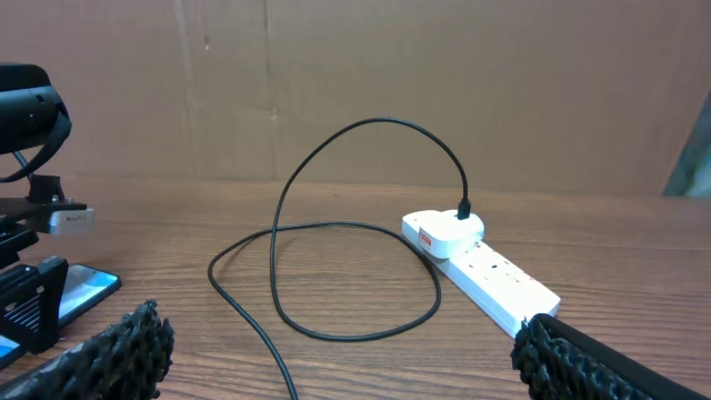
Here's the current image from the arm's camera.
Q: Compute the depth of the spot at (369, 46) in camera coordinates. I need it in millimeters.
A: 548 mm
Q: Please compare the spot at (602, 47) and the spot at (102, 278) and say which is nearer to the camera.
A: The spot at (102, 278)
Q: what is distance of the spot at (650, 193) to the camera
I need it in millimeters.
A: 611 mm
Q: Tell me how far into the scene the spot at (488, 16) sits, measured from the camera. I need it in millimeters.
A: 519 mm
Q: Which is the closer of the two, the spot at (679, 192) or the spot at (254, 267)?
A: The spot at (254, 267)
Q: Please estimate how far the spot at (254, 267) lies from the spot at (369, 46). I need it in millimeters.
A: 366 mm
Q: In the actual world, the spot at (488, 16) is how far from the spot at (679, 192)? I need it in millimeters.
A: 448 mm
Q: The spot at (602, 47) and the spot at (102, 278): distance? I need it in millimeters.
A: 717 mm
